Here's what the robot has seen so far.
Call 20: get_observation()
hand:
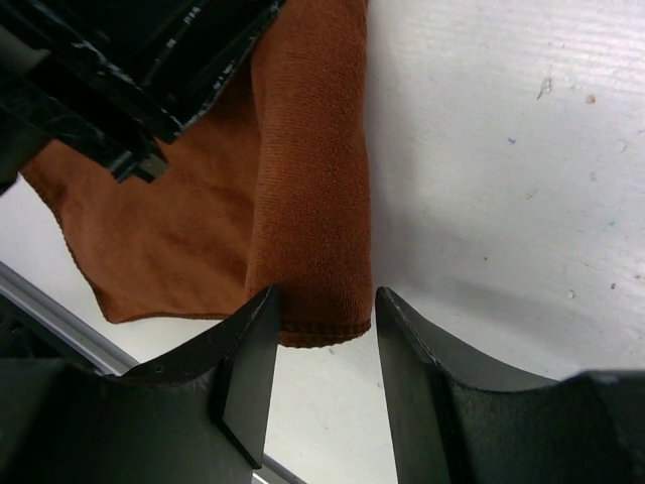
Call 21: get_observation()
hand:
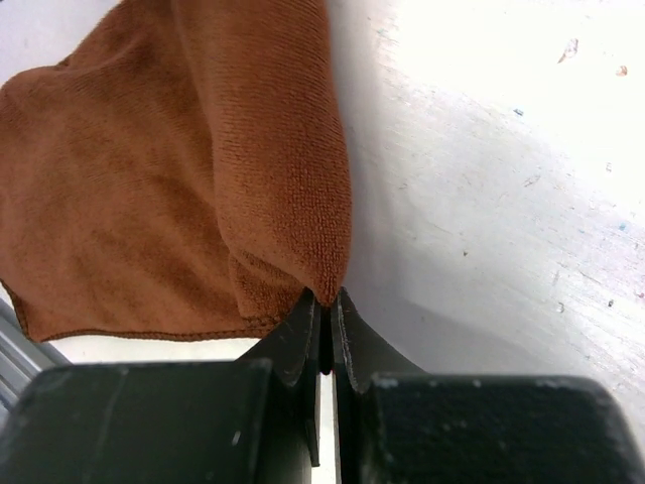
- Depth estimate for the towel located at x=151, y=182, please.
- 171 mm
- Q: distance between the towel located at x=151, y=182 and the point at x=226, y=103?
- 56 mm
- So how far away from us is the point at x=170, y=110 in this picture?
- 161 mm
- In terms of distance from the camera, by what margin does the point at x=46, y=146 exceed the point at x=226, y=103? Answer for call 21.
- 51 mm
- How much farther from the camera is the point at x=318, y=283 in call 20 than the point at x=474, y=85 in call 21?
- 22 mm
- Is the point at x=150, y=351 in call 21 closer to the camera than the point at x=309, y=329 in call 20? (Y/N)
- N
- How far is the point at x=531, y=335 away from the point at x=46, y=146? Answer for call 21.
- 229 mm
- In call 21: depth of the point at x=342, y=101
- 147 mm
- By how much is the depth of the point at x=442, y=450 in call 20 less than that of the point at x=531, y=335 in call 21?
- 72 mm
